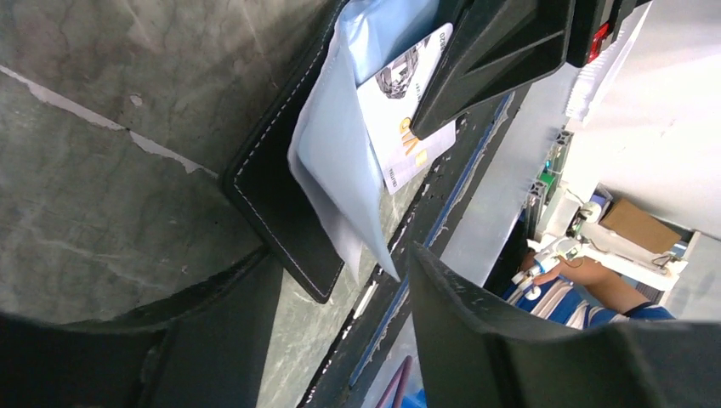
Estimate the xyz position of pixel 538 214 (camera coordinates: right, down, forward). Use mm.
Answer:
(423, 20, 864)

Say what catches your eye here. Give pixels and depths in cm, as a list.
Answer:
- black stitched folding card holder (272, 187): 12.6 cm

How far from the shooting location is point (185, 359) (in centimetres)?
6.4

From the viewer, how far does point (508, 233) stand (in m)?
0.73

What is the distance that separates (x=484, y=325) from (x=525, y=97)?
37.3cm

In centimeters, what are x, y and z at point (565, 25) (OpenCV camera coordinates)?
(9.1, -8.0, 16.0)

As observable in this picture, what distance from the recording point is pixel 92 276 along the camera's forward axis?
0.10 m

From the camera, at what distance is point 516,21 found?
0.537 ft

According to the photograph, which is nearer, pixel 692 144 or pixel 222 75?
pixel 222 75

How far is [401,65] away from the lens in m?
0.16

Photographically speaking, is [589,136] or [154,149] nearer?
[154,149]

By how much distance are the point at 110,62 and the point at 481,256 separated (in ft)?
1.85

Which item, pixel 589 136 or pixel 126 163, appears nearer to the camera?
pixel 126 163

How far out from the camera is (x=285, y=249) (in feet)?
0.46

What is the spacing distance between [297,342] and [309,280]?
75mm

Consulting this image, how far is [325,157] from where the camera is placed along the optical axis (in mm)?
135

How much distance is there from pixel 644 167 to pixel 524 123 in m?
1.68

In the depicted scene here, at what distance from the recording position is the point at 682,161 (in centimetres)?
148.8
